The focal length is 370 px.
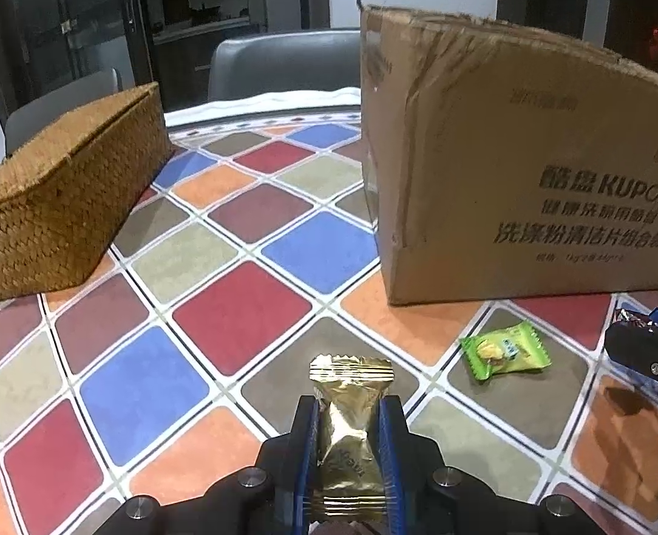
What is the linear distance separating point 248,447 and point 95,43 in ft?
11.122

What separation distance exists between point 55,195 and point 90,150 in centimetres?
5.6

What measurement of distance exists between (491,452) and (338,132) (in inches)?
14.83

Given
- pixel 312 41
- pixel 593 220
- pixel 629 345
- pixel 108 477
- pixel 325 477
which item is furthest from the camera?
pixel 312 41

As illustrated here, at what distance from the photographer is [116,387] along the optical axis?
0.179m

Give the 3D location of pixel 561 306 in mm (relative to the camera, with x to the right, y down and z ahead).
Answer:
(146, 21, 202)

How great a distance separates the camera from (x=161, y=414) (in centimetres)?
16.6

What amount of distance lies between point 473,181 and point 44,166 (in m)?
0.284

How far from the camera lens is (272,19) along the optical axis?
1240mm

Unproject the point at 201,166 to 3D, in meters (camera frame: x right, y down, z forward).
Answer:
(-0.136, -0.111, 0.377)

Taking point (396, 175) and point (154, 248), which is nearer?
point (396, 175)

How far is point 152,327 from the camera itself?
0.692ft

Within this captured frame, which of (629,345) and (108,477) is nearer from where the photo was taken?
(629,345)

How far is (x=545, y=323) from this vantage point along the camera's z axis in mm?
194

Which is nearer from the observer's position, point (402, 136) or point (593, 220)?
point (402, 136)

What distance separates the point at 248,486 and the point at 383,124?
0.168 metres

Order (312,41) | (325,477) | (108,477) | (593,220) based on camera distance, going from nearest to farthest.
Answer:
(325,477), (108,477), (593,220), (312,41)

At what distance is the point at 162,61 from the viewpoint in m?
2.752

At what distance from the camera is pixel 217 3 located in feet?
8.843

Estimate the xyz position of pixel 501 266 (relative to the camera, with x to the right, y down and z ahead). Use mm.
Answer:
(94, -2, 188)

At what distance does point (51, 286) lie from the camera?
0.242 metres

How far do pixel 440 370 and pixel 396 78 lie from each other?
139mm

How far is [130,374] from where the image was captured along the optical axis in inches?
7.29
